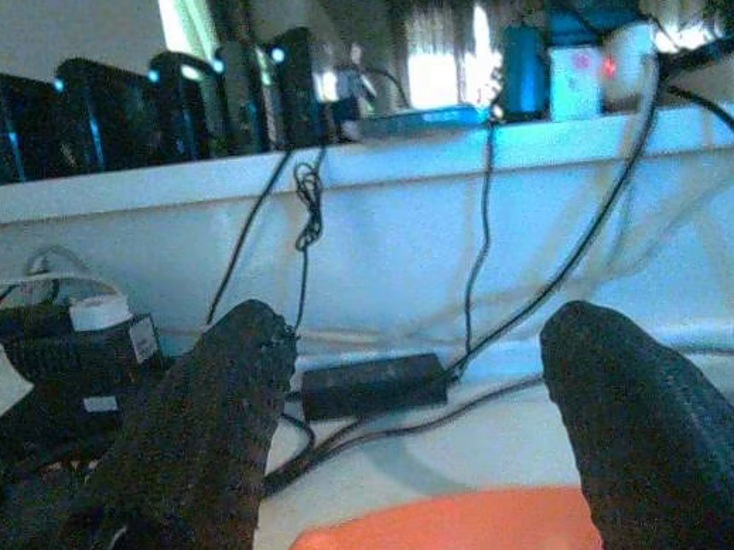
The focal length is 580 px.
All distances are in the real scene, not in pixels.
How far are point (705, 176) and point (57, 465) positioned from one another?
599 mm

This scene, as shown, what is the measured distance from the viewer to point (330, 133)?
0.530 meters

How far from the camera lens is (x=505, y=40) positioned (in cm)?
55.1

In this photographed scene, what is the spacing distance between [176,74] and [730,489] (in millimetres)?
604

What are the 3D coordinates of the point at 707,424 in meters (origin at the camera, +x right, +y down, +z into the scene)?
(0.039, 0.017, 0.064)

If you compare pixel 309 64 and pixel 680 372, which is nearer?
pixel 680 372

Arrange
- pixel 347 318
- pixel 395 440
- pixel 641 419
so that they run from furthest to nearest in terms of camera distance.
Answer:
pixel 347 318 → pixel 395 440 → pixel 641 419

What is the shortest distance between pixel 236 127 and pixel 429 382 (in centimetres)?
31.3

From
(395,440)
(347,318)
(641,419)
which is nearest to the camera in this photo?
(641,419)

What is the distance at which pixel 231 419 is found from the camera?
7.3 cm

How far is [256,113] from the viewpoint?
0.570 metres

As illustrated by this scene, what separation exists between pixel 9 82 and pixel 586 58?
56.5 cm

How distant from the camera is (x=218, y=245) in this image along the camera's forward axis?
0.555 m

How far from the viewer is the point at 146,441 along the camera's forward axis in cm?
6.6

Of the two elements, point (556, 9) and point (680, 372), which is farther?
point (556, 9)

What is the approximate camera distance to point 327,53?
0.611 m

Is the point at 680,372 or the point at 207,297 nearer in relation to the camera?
the point at 680,372

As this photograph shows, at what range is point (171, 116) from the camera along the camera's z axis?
1.901 ft

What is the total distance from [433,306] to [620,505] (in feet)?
1.538

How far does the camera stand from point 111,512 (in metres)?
0.058

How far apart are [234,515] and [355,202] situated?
18.50 inches

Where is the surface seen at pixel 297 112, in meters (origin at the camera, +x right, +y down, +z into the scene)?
(-0.065, -0.152, 0.542)

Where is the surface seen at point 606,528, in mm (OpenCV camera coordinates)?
(33, 35, 79)
